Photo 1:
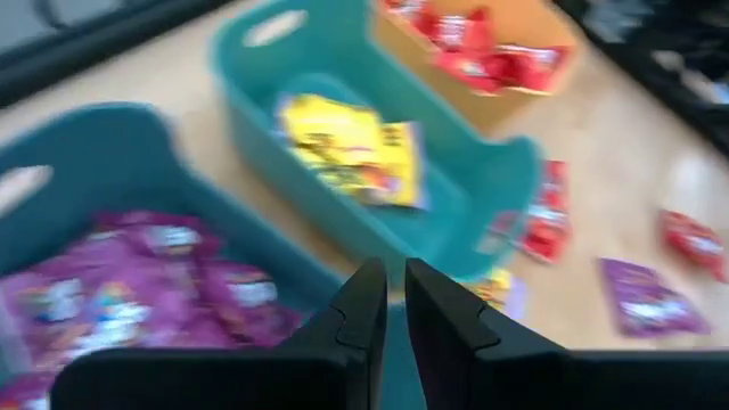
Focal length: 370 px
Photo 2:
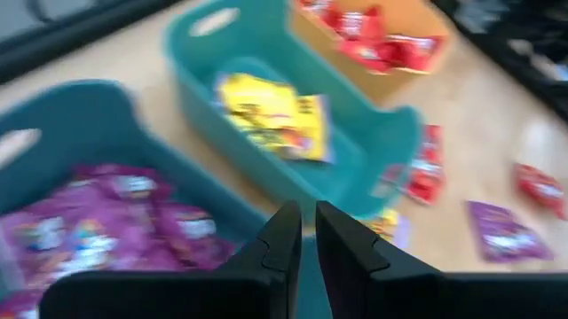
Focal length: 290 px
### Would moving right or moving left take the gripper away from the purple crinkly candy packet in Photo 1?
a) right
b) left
a

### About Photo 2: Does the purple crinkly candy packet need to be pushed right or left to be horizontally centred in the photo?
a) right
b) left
a

